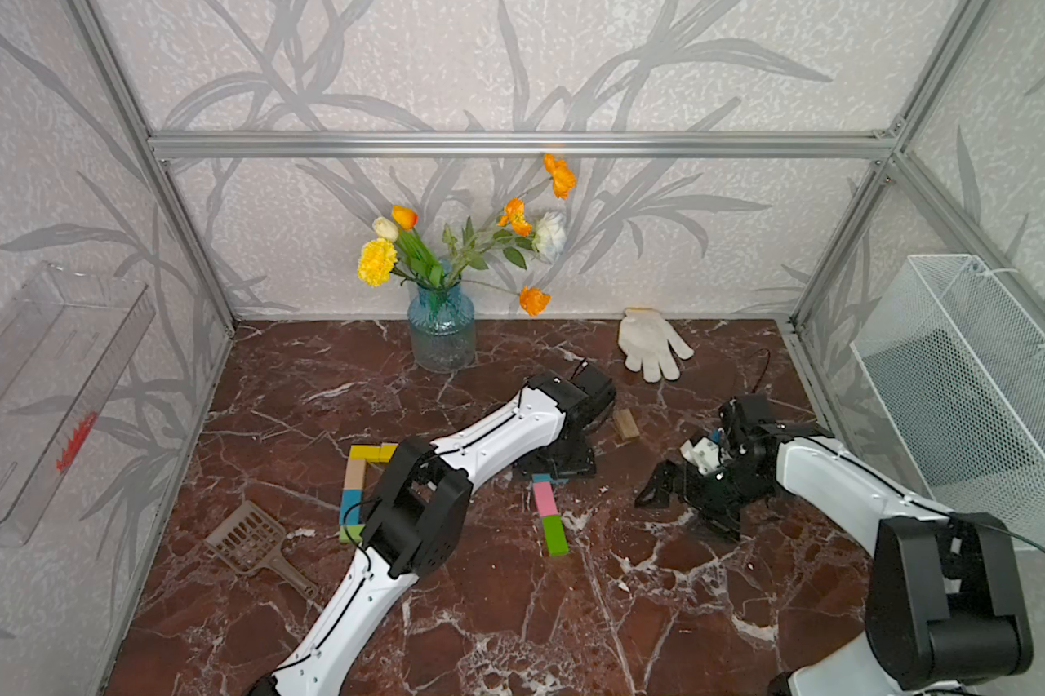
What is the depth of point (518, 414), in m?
0.706
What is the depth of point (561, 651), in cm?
82.9
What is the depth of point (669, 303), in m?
1.255
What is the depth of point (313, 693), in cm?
64.1
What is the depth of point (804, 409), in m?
1.095
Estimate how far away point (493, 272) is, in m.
1.192
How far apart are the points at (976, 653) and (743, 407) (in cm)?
35.7
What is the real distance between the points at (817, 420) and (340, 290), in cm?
94.2
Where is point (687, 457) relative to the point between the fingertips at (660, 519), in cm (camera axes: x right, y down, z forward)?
4.0, -9.2, -0.1
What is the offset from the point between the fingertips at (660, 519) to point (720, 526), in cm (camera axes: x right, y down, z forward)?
5.8, -1.0, -8.1
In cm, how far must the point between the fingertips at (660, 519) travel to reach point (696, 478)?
10.4
